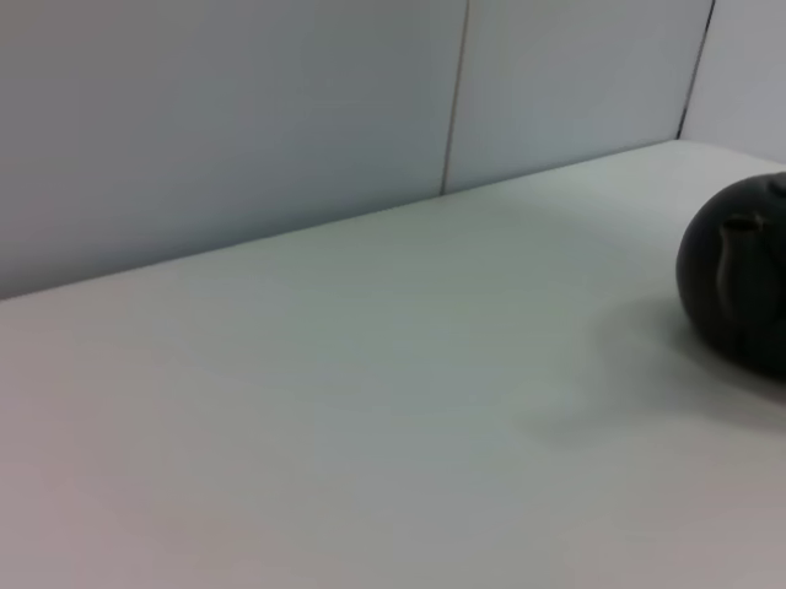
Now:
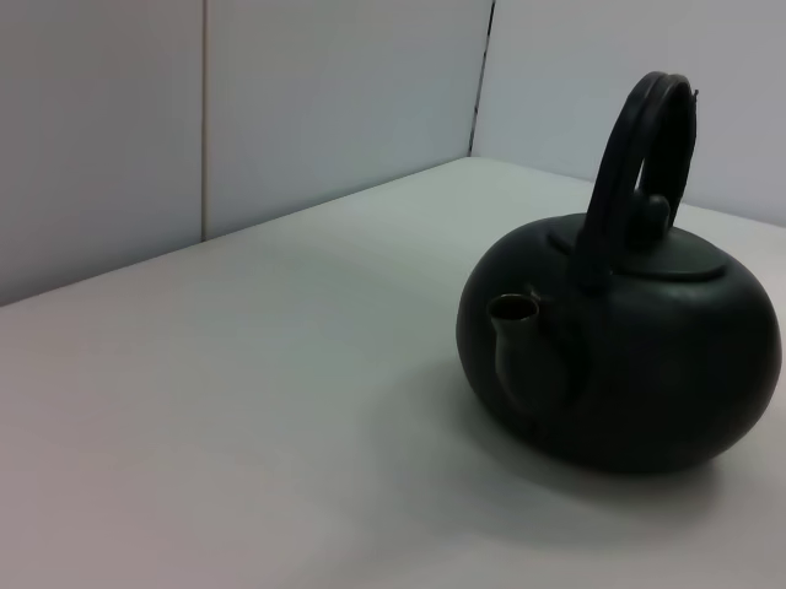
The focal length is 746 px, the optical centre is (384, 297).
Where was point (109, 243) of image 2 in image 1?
[375, 191]
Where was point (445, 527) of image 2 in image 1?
[661, 406]
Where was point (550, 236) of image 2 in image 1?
[771, 183]
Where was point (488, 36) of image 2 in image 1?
[706, 26]
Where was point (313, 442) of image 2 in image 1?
[549, 341]
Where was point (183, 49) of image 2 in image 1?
[446, 34]
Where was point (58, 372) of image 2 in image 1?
[351, 277]
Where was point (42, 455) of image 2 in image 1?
[352, 325]
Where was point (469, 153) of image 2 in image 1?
[678, 137]
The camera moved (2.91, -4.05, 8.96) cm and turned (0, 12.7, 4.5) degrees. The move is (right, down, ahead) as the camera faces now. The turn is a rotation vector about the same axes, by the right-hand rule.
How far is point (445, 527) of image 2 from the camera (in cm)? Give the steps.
Same point in image 1: (661, 406)
Lens distortion: small
Without the rotation = (661, 406) rotated by (0, -12.7, -4.5) degrees = (492, 385)
Parallax in y = 385 - 527 = -142 px
Pixels from centre = 385 - 297 = 88 px
Depth = (focal length * move down - pixels from centre * move ahead) / parallax = (746 * (-4.05) - 88 * 8.96) / (-142) = (-3021.3 - 788.48) / (-142) = -3809.78 / (-142) = 26.8 cm
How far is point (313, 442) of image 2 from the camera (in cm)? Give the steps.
Same point in image 1: (549, 341)
Lens distortion: small
Without the rotation = (549, 341) rotated by (0, -12.7, -4.5) degrees = (384, 334)
Parallax in y = 334 - 442 = -108 px
Pixels from centre = 334 - 297 = 37 px
Depth = (focal length * move down - pixels from centre * move ahead) / parallax = (746 * (-4.05) - 37 * 8.96) / (-108) = (-3021.3 - 331.52) / (-108) = -3352.82 / (-108) = 31.0 cm
